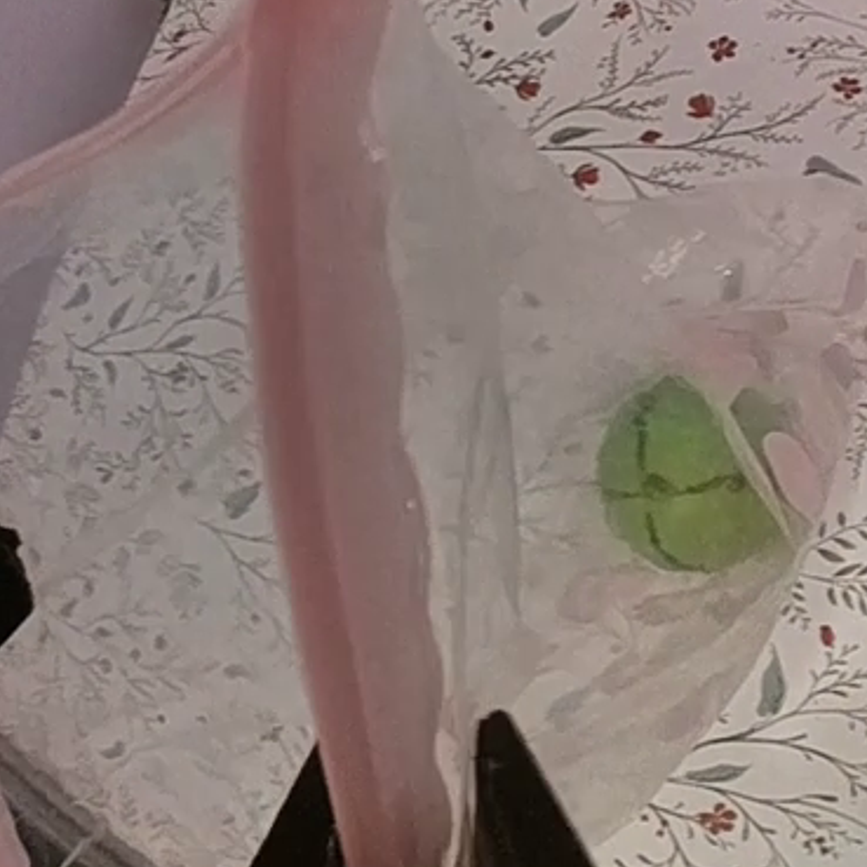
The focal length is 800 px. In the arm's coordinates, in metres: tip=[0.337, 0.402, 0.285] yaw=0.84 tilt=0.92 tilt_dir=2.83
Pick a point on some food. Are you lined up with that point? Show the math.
Food: pixel (682, 503)
Where the gripper would land, going straight down: (712, 649)
Gap right in the image ≈ -0.004 m
Gap up in the image ≈ 0.063 m
Image right, in the arm's axes = (cos(yaw), sin(yaw)) = (cos(0.84), sin(0.84)) = (0.667, 0.745)
Image up, in the arm's axes = (-sin(yaw), cos(yaw)) = (-0.745, 0.667)
Move = gap right × image right + gap up × image up = -0.004 × (0.667, 0.745) + 0.063 × (-0.745, 0.667) = (-0.050, 0.039) m
Goal = tip + move = (0.337, 0.402) + (-0.050, 0.039) = (0.287, 0.441) m
Distance to move = √((-0.050)² + 0.039²) = 0.063 m
Lined up (within 0.02 m)? 0.063 ≥ 0.02, so no
